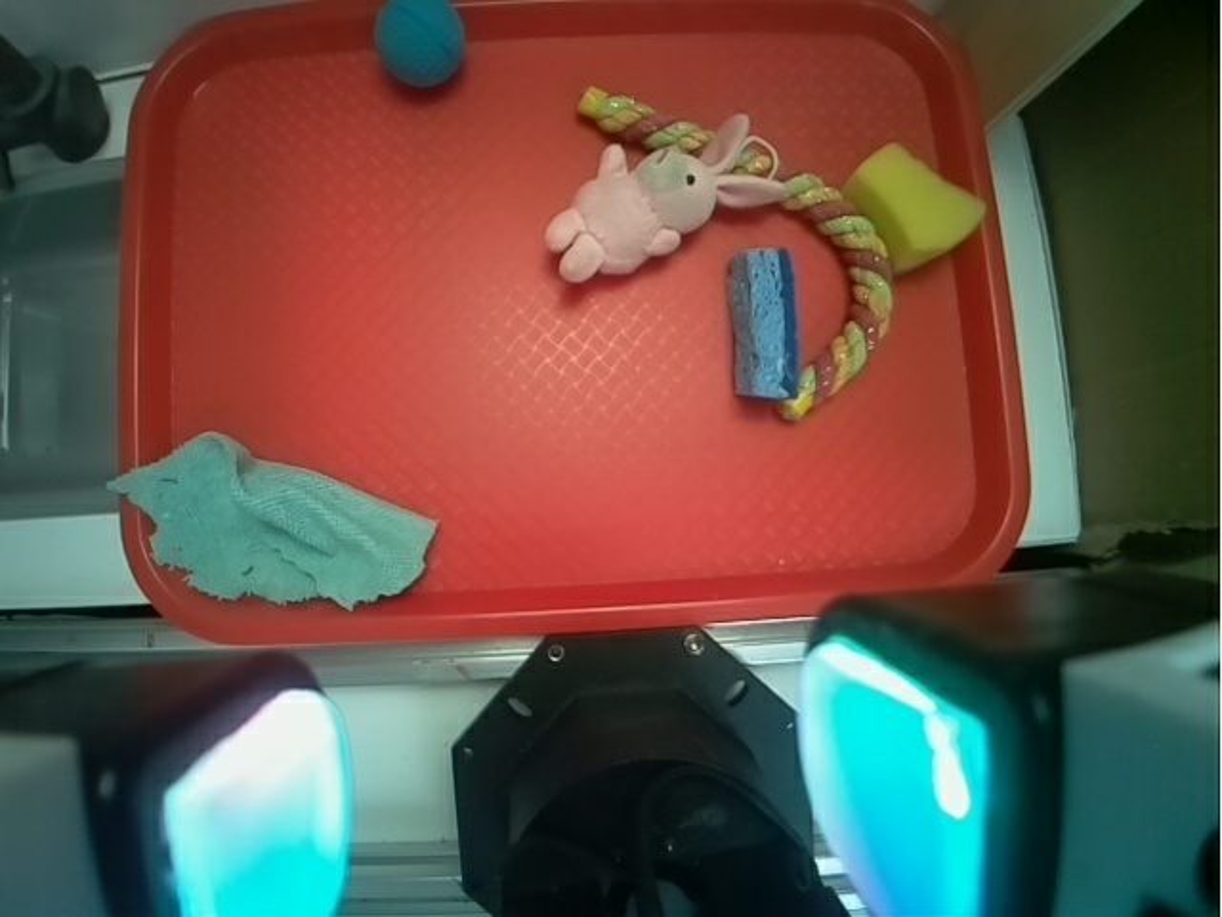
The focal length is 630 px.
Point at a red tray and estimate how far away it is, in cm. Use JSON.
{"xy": [571, 497], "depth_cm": 28.8}
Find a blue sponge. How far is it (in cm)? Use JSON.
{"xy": [764, 321], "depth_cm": 26.7}
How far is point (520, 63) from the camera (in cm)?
30.1
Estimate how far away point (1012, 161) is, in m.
0.301
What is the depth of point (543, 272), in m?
0.294
